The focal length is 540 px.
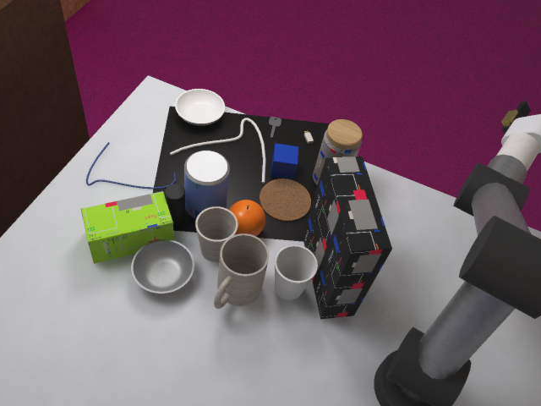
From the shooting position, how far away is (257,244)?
2.754 feet

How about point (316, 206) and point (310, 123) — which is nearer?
point (316, 206)

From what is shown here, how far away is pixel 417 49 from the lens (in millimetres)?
2647

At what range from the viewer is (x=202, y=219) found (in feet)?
2.888

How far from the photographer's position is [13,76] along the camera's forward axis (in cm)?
107.8

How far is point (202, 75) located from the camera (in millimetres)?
2344

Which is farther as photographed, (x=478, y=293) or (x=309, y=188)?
(x=309, y=188)

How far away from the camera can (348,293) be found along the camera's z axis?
0.807 m

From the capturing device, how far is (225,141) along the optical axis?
106.8 centimetres

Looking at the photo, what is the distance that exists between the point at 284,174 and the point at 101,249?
361mm

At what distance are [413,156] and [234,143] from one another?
1.320 meters

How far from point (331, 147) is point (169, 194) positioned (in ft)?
0.942

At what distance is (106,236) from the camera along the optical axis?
2.755 feet

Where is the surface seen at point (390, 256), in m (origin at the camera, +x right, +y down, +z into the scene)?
(0.215, 0.096, 0.960)

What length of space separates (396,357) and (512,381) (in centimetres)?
22.9

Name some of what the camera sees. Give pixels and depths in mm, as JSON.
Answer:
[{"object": "cube", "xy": [284, 161], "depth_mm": 1003}, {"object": "can", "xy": [205, 182], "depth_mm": 870}, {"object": "cup", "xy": [293, 269], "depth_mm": 897}]

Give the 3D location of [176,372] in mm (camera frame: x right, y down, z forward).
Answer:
(-137, 247, 796)

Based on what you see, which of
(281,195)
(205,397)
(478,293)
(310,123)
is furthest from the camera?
(310,123)
